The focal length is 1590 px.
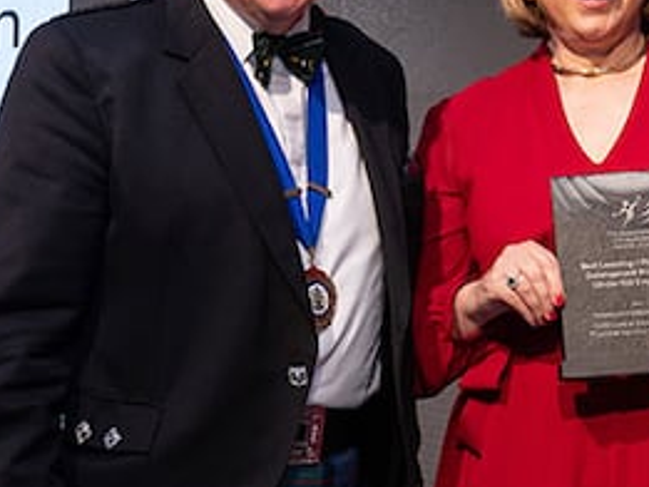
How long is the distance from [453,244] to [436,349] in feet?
0.50

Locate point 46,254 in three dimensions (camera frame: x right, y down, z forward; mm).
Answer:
(-320, 11, 1885)

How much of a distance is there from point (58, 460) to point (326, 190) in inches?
18.3

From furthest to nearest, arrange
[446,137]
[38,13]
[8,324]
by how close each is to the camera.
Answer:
[38,13], [446,137], [8,324]

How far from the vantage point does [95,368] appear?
1.95 metres

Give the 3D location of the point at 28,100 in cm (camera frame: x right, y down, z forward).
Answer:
(-35, -17, 193)

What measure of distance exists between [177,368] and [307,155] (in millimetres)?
323

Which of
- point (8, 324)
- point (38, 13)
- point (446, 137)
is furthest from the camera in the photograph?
point (38, 13)

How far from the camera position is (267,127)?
6.65ft

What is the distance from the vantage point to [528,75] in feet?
7.11

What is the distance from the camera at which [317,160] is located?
2060 millimetres

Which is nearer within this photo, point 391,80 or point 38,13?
point 391,80

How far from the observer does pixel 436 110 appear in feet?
7.45

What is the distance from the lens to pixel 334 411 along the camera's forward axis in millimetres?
2047

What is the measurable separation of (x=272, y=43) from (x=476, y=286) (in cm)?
41

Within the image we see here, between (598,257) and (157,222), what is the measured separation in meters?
0.53

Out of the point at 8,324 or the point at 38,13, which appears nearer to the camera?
the point at 8,324

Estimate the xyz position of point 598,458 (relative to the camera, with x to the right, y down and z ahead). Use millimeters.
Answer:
(343, 270, 1990)

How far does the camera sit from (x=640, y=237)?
188cm

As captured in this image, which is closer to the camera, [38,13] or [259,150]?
[259,150]

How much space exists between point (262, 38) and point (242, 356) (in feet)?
1.35

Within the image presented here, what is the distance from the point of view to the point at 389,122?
217cm

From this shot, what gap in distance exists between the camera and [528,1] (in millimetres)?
2198
